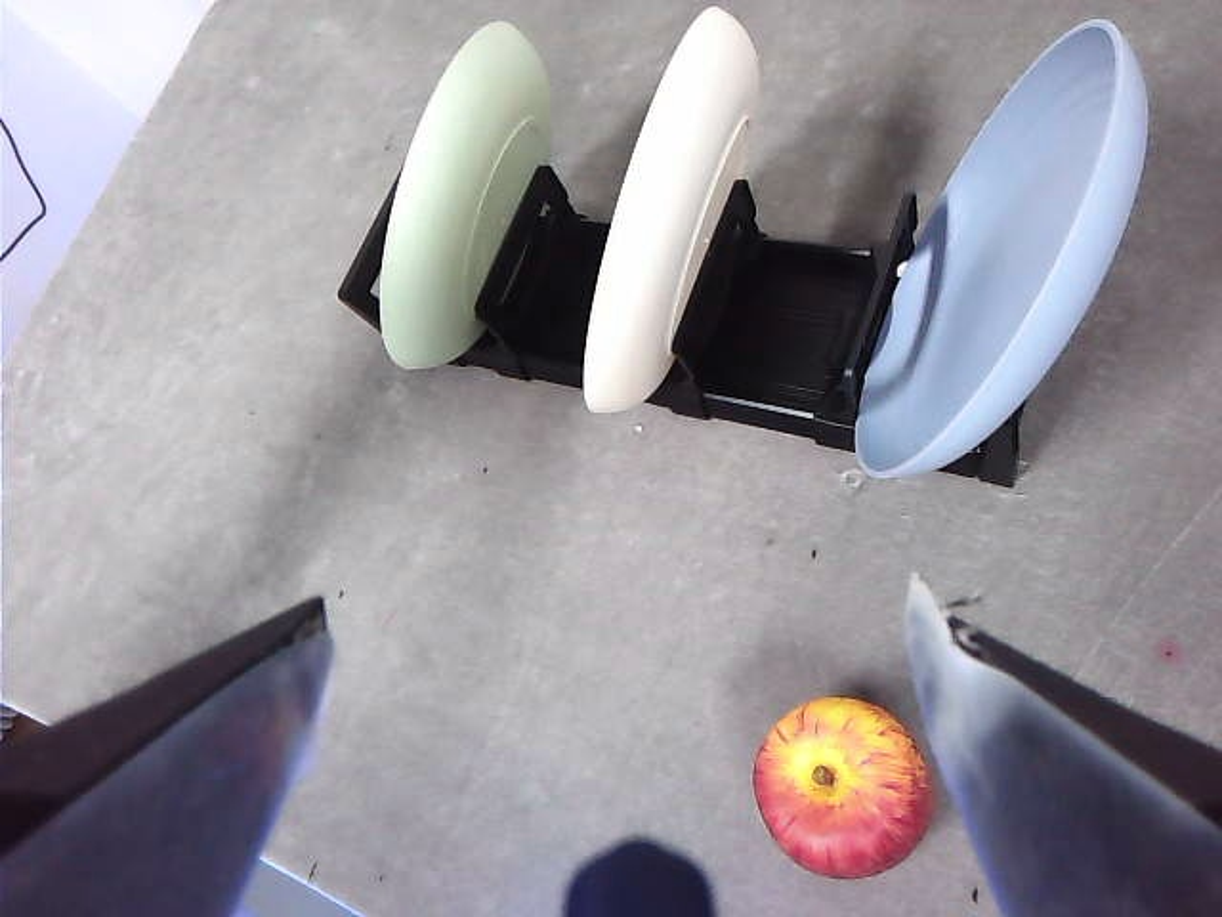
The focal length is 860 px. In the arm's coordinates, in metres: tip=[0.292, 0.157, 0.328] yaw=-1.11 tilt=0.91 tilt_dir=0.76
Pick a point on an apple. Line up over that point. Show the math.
Apple: pixel (842, 774)
Going straight down, the gripper lands at: (841, 802)
Error right in the image ≈ 0.002 m
Error up in the image ≈ 0.010 m
Image right, in the arm's axes = (cos(yaw), sin(yaw)) = (cos(-1.11), sin(-1.11)) = (0.445, -0.896)
Image up, in the arm's axes = (-sin(yaw), cos(yaw)) = (0.896, 0.445)
Move = error right * image right + error up * image up = 0.002 * (0.445, -0.896) + 0.010 * (0.896, 0.445) = (0.010, 0.003) m
New position = tip + move = (0.292, 0.157) + (0.010, 0.003) = (0.302, 0.160) m
Distance to move = sqrt(0.010^2 + 0.003^2) = 0.010 m
Lined up before the move (within 0.02 m)? 0.010 < 0.02, so yes
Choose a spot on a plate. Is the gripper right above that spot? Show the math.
Plate: pixel (1020, 237)
Going straight down, the gripper lands at: (841, 802)
Error right in the image ≈ 0.107 m
Error up in the image ≈ 0.228 m
Image right, in the arm's axes = (cos(yaw), sin(yaw)) = (cos(-1.11), sin(-1.11)) = (0.445, -0.896)
Image up, in the arm's axes = (-sin(yaw), cos(yaw)) = (0.896, 0.445)
Move = error right * image right + error up * image up = 0.107 * (0.445, -0.896) + 0.228 * (0.896, 0.445) = (0.252, 0.006) m
New position = tip + move = (0.292, 0.157) + (0.252, 0.006) = (0.544, 0.163) m
Distance to move = sqrt(0.252^2 + 0.006^2) = 0.252 m
Lined up (within 0.02 m)? 0.252 >= 0.02, so no
